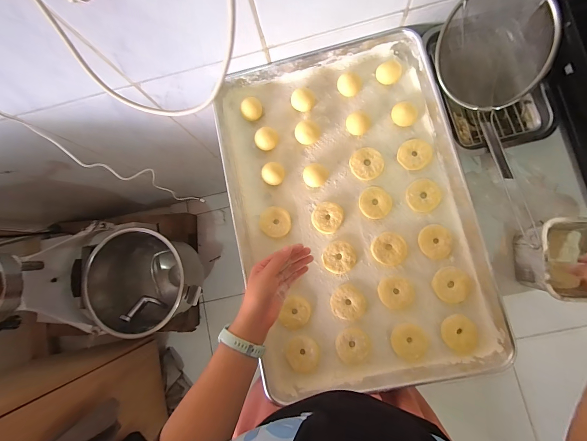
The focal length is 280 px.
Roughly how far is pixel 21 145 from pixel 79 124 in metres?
0.341

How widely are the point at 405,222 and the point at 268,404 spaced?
39.3 cm

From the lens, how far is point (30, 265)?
75.9 centimetres

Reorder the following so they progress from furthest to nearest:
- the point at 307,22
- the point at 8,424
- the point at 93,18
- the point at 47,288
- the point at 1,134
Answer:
the point at 47,288
the point at 1,134
the point at 8,424
the point at 307,22
the point at 93,18

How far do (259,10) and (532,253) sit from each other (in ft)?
1.813

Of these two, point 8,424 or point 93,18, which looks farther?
point 8,424

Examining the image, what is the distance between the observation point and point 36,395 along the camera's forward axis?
0.734 metres

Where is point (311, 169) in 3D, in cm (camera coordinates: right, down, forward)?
(3.4, -9.6, 52.6)

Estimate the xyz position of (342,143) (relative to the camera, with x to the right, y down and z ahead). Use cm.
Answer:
(9.4, -14.9, 54.7)

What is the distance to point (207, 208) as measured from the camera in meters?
1.312

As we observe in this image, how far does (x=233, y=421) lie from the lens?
370mm

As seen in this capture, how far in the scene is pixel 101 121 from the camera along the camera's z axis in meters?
0.678

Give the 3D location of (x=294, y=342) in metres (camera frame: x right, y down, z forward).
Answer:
(0.002, 0.216, 0.501)

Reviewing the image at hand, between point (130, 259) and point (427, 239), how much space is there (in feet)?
3.427

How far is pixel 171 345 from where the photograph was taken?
4.216 feet

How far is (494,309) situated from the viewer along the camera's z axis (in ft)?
1.511

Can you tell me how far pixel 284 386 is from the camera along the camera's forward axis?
0.494 metres

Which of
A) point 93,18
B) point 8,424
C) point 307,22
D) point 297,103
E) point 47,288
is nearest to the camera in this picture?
point 93,18

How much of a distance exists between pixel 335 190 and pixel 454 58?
32.9 cm

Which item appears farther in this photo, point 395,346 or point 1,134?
point 1,134

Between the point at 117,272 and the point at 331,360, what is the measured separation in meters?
0.913

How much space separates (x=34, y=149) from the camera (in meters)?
0.835

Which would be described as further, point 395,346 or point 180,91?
point 180,91
